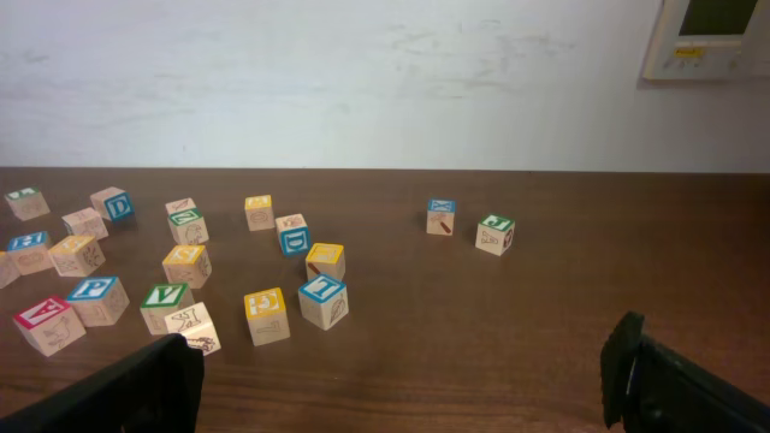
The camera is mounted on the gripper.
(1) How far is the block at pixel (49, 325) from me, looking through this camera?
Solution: Its depth is about 12.1 inches.
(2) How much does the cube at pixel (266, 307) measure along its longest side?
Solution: It's 1.6 inches long.
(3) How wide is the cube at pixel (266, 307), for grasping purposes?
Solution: Looks like 1.2 inches.
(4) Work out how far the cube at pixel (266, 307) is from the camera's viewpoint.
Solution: That's 12.4 inches.
